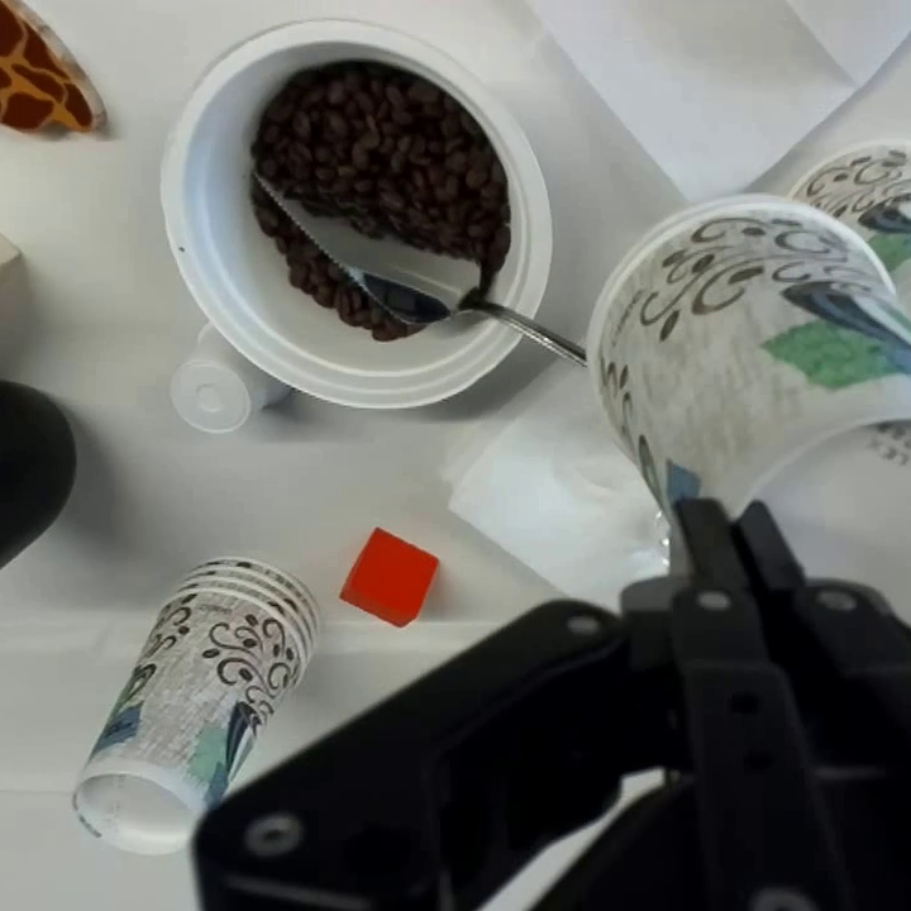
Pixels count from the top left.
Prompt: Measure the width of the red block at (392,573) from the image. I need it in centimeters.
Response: 4.2 cm.

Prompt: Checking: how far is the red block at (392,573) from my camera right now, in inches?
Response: 19.8 in.

